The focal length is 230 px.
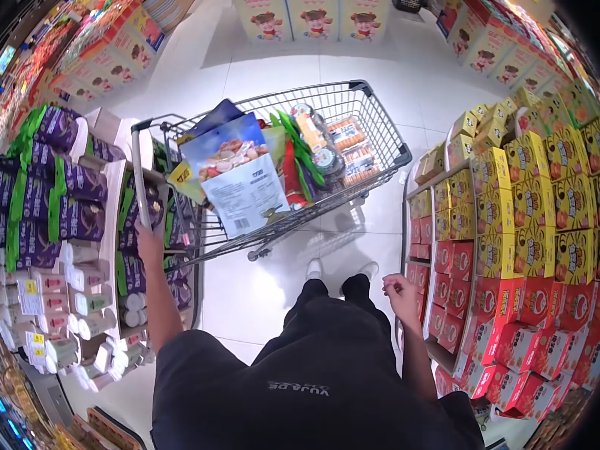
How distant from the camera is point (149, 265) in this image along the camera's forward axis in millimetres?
443

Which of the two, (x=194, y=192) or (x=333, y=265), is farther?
(x=333, y=265)

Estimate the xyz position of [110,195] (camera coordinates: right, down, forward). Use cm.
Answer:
(-78.8, -13.0, 72.0)

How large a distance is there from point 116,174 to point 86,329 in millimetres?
653

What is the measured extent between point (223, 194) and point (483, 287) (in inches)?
33.35

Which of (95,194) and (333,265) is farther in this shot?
(333,265)

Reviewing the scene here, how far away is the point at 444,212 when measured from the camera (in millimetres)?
866

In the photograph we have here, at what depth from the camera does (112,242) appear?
2.311ft

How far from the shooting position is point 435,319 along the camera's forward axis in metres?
0.83

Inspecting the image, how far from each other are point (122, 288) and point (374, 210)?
1.45m

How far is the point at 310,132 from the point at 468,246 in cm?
69.7

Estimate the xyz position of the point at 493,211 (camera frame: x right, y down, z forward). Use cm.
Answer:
(58.9, -4.5, 51.3)

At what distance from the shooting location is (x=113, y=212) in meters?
0.71

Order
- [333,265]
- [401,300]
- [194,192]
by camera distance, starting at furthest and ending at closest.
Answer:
1. [333,265]
2. [194,192]
3. [401,300]

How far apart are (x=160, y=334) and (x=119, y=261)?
2.247ft

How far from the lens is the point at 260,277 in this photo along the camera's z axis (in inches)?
54.89

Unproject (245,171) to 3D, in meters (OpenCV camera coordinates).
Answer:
(-0.145, -0.146, 0.600)

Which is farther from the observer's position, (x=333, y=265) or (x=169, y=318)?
(x=333, y=265)

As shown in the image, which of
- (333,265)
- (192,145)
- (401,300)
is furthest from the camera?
(333,265)

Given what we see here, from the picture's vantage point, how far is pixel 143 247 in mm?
472

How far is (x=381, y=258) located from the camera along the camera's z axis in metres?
1.35

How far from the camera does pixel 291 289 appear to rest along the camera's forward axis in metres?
1.42

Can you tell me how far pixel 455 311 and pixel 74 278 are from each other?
4.756 ft
